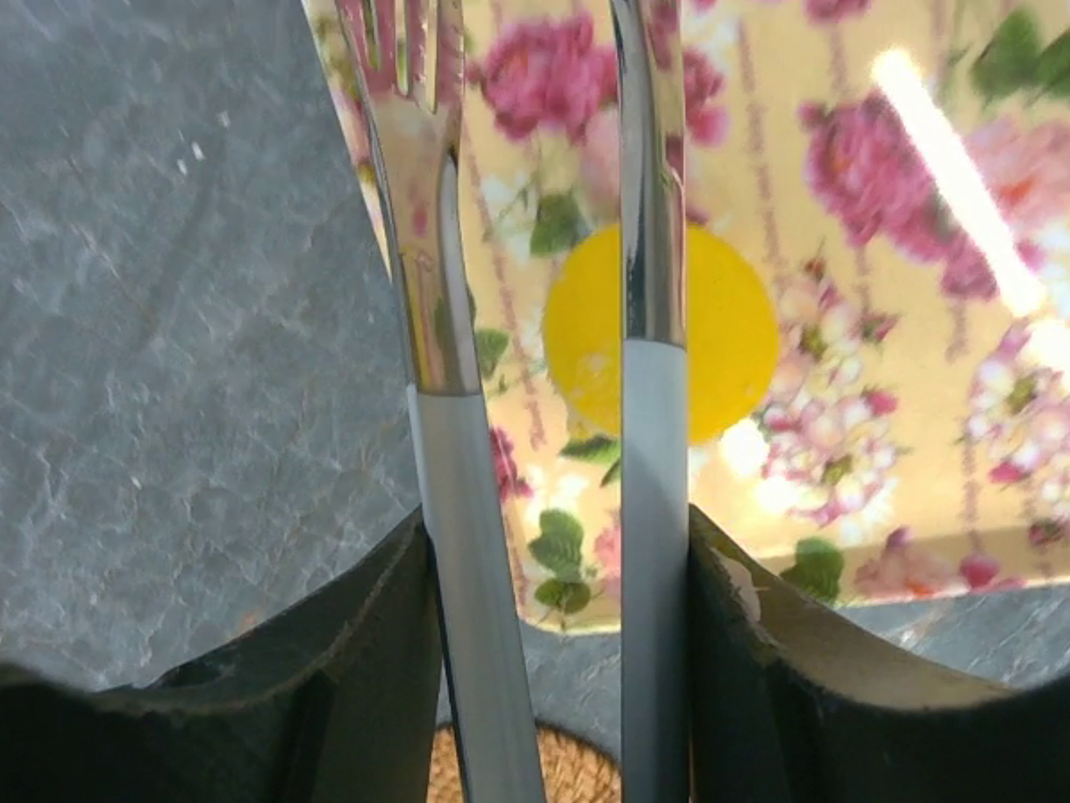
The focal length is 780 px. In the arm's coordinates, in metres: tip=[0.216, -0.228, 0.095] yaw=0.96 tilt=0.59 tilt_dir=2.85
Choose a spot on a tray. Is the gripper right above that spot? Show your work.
Tray: pixel (1017, 353)
Spot straight below the gripper: (558, 523)
Gap right in the picture ≈ 0.103 m
Gap up in the picture ≈ 0.018 m
Picture right, in the arm's axes = (cos(yaw), sin(yaw)) = (cos(0.96), sin(0.96)) = (0.574, 0.819)
Picture up, in the arm's axes = (-sin(yaw), cos(yaw)) = (-0.819, 0.574)
Move = gap right × picture right + gap up × picture up = 0.103 × (0.574, 0.819) + 0.018 × (-0.819, 0.574) = (0.044, 0.095) m
Goal = tip + move = (0.216, -0.228) + (0.044, 0.095) = (0.260, -0.133) m
Distance to move = √(0.044² + 0.095²) = 0.105 m
Lined up (within 0.02 m)? 0.105 ≥ 0.02, so no
